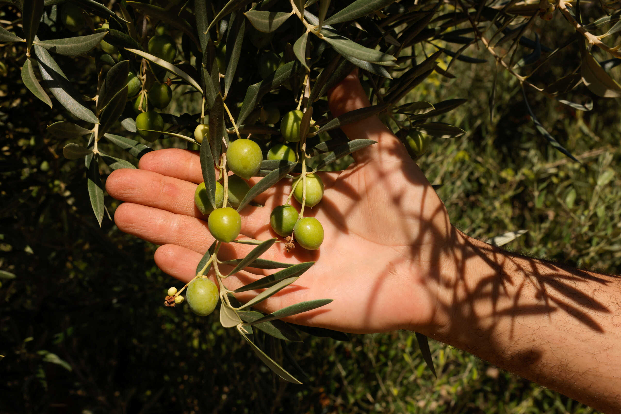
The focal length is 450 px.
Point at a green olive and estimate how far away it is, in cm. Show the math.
Pixel: (244, 158)
Edge pixels: (239, 139), (249, 177)
Apparent size = √((249 − 239)² + (177 − 139)²) = 39 px
True size ≈ 2.1 cm
Distance from the camera = focal length × true size ÷ apparent size = 450 × 2.1 ÷ 39 = 24.2 cm
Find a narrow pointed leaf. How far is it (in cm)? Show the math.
Pixel: (294, 310)
Edge pixels: (248, 324), (333, 299)
Apparent size = √((333 − 248)² + (324 − 299)²) = 89 px
True size ≈ 5.0 cm
Distance from the camera = focal length × true size ÷ apparent size = 450 × 5.0 ÷ 89 = 25.3 cm
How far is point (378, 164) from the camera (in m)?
0.352
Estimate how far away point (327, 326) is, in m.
0.343
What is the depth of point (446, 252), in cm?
36.8
